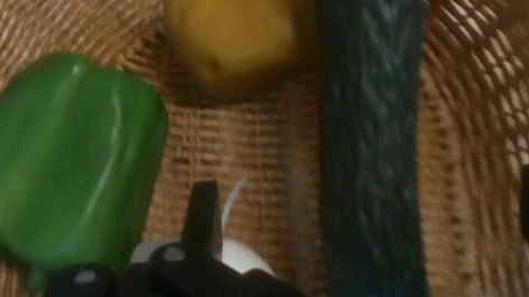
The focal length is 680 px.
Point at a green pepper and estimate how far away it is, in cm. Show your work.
Position in the image: (62, 160)
Edges: (24, 270), (95, 63)
Apparent size = √((95 - 24)² + (270 - 63)²) = 219 px
Actual size ≈ 7.8 cm
Depth = focal length × actual size / apparent size = 680 × 7.8 / 219 = 24.2 cm
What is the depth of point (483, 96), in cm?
27.3
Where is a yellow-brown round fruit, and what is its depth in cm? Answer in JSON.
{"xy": [236, 20], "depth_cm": 26.1}
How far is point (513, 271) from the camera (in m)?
0.25
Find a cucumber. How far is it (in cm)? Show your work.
Position in the image: (371, 59)
Edges: (323, 57), (420, 57)
Apparent size = 420 - 323 = 97 px
Actual size ≈ 3.0 cm
Depth = focal length × actual size / apparent size = 680 × 3.0 / 97 = 21.0 cm
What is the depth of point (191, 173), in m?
0.29
